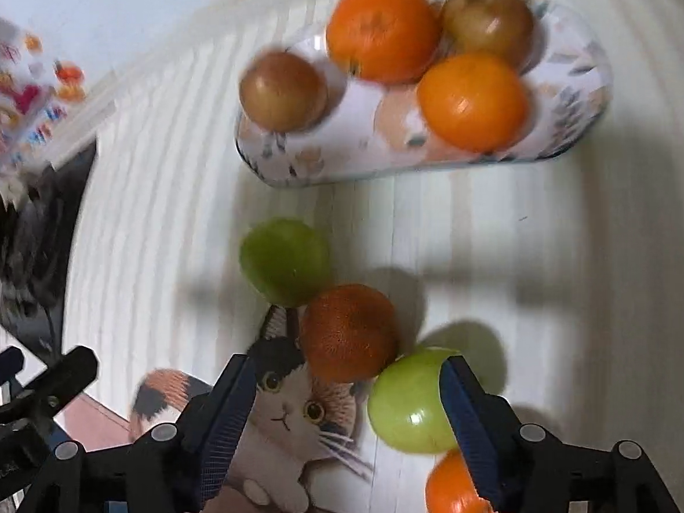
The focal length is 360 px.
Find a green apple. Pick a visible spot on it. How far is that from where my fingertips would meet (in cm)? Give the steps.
Where the fingertips would meet: pixel (349, 369), depth ~ 12.9 cm
Green apple: pixel (283, 255), depth ~ 20.3 cm
Ahead = object depth - fingertip depth = 20.3 - 12.9 = 7.4 cm
Right of the fingertips ~ -3.7 cm
Down from the fingertips ~ -4.4 cm
Straight-line distance = sqrt(ahead**2 + right**2 + down**2) = sqrt(7.4**2 + (-3.7)**2 + (-4.4)**2) = 9.4 cm
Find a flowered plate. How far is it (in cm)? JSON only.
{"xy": [373, 130], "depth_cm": 23.8}
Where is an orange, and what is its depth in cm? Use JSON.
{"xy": [472, 101], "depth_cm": 16.1}
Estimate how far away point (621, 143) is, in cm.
16.8
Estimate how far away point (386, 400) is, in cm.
16.3
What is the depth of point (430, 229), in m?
0.215
